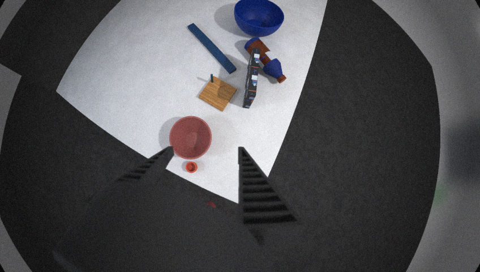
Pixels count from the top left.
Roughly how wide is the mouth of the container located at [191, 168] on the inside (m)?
0.024 meters
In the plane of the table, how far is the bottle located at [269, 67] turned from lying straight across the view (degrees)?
55°
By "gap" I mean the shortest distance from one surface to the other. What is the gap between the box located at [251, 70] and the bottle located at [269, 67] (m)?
0.009 meters
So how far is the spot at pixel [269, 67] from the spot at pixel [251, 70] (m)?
0.103 meters
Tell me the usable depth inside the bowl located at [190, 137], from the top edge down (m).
0.052 meters
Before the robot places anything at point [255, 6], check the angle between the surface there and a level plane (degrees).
72°
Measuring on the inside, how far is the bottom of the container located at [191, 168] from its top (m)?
0.014 meters
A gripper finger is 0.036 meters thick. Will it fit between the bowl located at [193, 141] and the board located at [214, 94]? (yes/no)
yes
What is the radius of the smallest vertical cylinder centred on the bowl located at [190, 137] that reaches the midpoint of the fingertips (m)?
0.084 meters
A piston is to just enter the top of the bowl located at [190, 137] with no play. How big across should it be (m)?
0.108 meters
